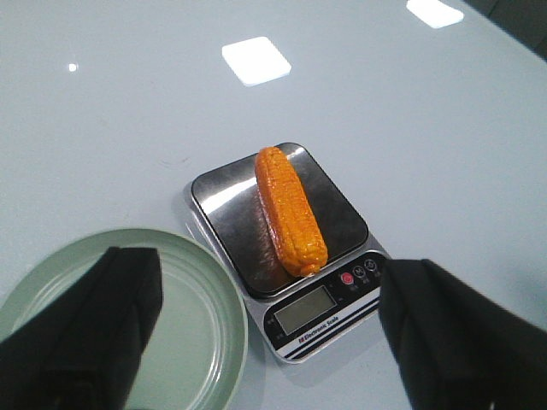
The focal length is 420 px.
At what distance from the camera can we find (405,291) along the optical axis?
9.3cm

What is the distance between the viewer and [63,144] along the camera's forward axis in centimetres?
47.0

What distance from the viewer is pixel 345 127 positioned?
0.547 metres

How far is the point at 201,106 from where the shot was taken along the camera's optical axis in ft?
1.758

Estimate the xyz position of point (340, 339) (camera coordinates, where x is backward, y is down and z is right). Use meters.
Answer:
(-0.379, 0.138, 0.060)

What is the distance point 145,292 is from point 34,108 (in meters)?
0.488

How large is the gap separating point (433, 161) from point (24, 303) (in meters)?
0.461

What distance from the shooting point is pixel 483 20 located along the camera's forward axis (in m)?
0.758

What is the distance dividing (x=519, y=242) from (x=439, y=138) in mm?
161

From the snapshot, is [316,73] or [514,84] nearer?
[316,73]

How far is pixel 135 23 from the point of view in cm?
62.1

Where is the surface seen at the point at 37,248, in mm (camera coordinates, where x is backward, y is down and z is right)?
(-391, 57, -219)

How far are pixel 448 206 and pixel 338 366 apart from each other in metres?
0.233

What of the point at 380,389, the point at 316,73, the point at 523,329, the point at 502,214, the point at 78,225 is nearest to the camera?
the point at 523,329

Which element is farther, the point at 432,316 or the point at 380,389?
the point at 380,389

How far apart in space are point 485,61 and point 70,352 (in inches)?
29.51

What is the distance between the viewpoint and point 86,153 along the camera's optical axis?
0.467 m

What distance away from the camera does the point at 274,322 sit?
356 mm

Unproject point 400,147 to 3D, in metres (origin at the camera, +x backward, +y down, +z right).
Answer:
(-0.537, -0.049, 0.161)

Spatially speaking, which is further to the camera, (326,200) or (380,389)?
(326,200)

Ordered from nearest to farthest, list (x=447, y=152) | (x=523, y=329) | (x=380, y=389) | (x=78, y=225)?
(x=523, y=329) < (x=380, y=389) < (x=78, y=225) < (x=447, y=152)

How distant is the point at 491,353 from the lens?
0.074 meters

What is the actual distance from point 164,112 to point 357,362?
1.168 ft
